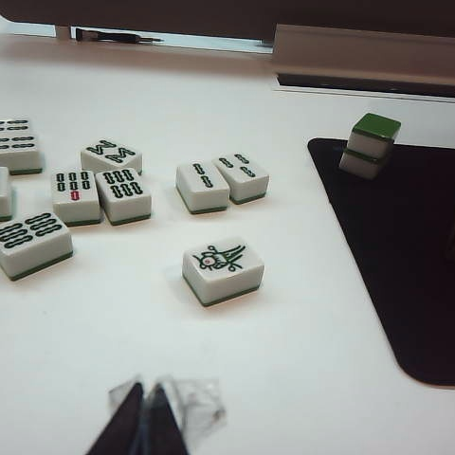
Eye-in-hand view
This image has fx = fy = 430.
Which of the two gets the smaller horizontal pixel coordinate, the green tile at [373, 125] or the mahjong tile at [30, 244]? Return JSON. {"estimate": "the mahjong tile"}
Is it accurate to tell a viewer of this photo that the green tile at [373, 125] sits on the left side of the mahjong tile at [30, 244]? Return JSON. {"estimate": "no"}
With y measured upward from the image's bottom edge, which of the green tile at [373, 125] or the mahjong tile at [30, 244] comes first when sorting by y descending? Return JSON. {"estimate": "the green tile"}
